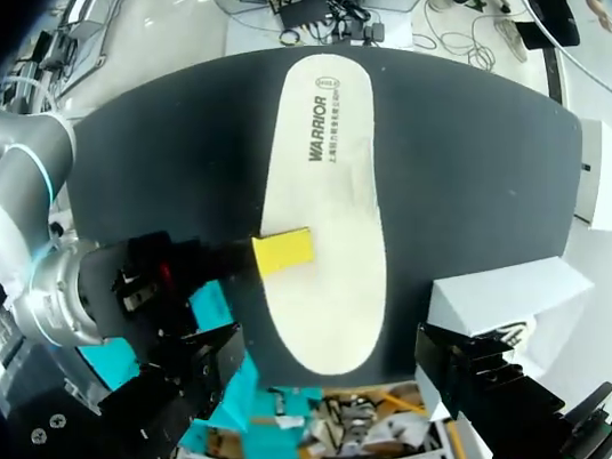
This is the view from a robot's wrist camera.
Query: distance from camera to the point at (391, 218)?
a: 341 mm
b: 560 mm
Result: a: 341 mm
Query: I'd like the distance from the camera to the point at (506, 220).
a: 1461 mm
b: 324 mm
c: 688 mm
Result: b: 324 mm
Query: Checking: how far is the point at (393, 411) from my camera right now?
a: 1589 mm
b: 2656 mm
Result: a: 1589 mm
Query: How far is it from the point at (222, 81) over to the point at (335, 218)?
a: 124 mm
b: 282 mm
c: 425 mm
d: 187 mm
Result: b: 282 mm
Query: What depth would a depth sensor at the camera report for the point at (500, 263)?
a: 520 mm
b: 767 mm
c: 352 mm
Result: c: 352 mm
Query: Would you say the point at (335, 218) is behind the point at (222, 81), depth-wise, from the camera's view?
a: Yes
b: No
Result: b: No
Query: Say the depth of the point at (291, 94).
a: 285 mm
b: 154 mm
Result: b: 154 mm
